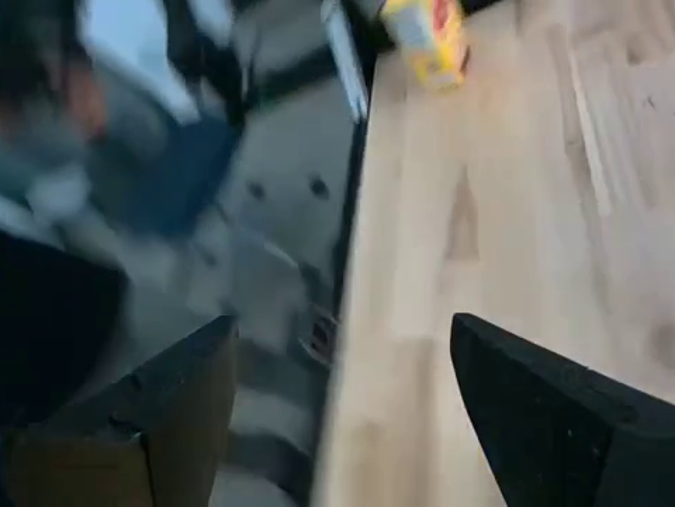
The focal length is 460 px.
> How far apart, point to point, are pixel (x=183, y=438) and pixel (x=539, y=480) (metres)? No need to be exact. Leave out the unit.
0.06
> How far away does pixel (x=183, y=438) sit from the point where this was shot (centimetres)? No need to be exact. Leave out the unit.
7
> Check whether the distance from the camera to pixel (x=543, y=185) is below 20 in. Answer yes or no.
yes
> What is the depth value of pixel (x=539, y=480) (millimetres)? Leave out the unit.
75
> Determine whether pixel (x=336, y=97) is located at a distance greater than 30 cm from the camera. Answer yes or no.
yes
